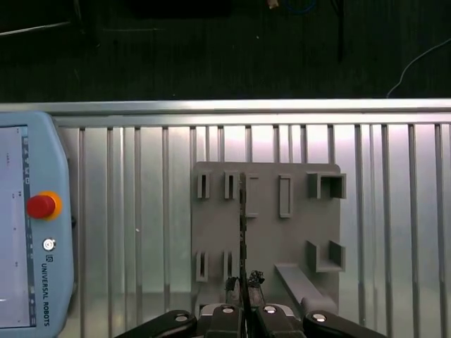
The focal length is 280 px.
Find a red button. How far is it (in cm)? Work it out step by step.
Pixel: (41, 205)
Edges: (41, 195), (41, 218)
Size in pixels = 218 - 195 = 23 px
True size ≈ 2.8 cm
Depth = focal length · true size / size in pixels = 280 · 2.8 / 23 = 34.1 cm
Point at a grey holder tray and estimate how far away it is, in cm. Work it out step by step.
Pixel: (293, 198)
Edges: (192, 237), (339, 239)
Size in pixels = √((339 - 192)² + (239 - 237)²) = 147 px
True size ≈ 20.6 cm
Depth = focal length · true size / size in pixels = 280 · 20.6 / 147 = 39.2 cm
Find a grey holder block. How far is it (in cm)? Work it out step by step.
Pixel: (325, 184)
Edges: (308, 185), (345, 185)
Size in pixels = 345 - 308 = 37 px
True size ≈ 4.7 cm
Depth = focal length · true size / size in pixels = 280 · 4.7 / 37 = 35.6 cm
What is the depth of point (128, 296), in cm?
39.1
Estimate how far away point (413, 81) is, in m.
1.25
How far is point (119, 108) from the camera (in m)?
0.40
